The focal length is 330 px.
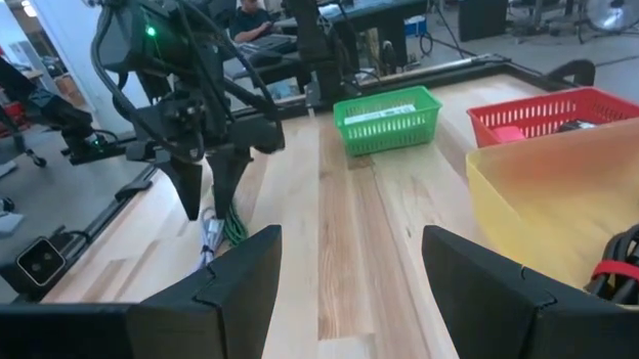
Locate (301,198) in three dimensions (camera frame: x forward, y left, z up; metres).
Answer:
(0.438, 0.023, -0.026)

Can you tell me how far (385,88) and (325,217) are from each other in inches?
16.99

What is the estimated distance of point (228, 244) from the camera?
0.387 meters

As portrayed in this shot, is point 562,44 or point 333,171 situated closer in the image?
point 333,171

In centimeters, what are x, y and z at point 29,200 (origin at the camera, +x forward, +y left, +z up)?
(277.7, 243.6, -18.1)

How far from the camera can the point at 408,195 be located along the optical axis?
0.390m

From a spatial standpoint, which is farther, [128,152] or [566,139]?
[128,152]

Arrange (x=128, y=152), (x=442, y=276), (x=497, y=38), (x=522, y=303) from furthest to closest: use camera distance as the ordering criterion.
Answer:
(x=497, y=38) > (x=128, y=152) > (x=442, y=276) > (x=522, y=303)

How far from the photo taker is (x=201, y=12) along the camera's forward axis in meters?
0.347

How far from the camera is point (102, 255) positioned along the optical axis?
16.85 inches

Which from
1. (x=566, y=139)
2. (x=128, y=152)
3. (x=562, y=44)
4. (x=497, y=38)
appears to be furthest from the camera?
(x=497, y=38)

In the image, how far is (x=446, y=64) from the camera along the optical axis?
783 mm

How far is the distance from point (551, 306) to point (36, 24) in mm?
4575

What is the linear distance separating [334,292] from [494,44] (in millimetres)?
4725

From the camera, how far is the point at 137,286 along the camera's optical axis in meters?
0.358

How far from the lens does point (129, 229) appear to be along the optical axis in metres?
0.471

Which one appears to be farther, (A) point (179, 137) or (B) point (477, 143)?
(B) point (477, 143)

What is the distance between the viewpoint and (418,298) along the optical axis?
0.267m

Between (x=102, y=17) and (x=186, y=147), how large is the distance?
0.464 ft

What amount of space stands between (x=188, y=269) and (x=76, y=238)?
0.698ft

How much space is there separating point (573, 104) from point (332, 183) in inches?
12.44

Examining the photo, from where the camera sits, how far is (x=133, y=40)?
0.987 feet

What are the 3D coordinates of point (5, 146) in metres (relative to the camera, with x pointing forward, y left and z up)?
(3.403, 3.220, 0.336)
